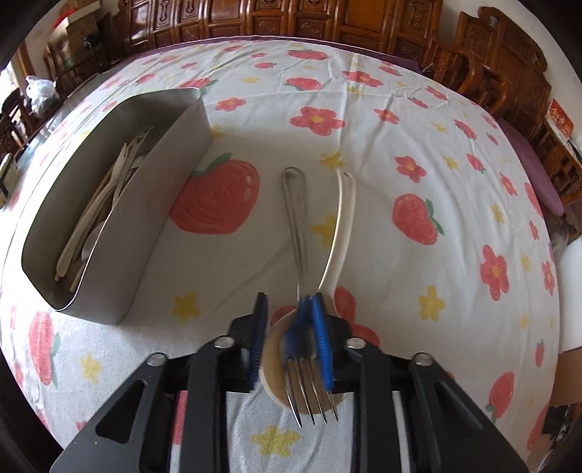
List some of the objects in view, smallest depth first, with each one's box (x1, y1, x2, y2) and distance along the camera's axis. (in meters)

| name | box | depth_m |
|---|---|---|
| beige ladle | [259, 169, 356, 414] | 0.100 |
| silver metal fork | [280, 167, 327, 427] | 0.106 |
| metal spoon | [282, 167, 308, 303] | 0.176 |

